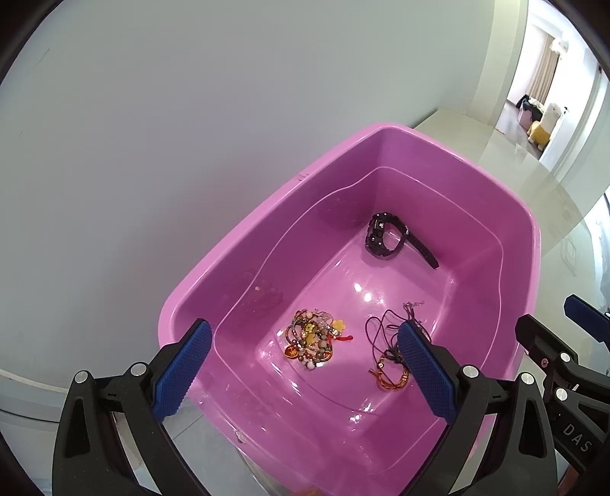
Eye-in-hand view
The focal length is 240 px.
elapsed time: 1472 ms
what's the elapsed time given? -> the elapsed time is 1472 ms.
I want to know how far point (281, 90) is from the camera. In inches, please. -> 9.1 in
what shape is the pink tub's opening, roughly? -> a rectangle with rounded corners
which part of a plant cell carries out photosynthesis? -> the chloroplast
distance from camera to point (427, 132), in inches? -> 21.8 in
By what amount is point (414, 84) deeper than point (467, 193), in inches? -> 7.6 in
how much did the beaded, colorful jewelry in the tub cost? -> i can't tell its price from the photo.
Given point (128, 187) and the black watch near (397, 239), return the one farther from the camera. -> The black watch near (397, 239)
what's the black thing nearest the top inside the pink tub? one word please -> watch
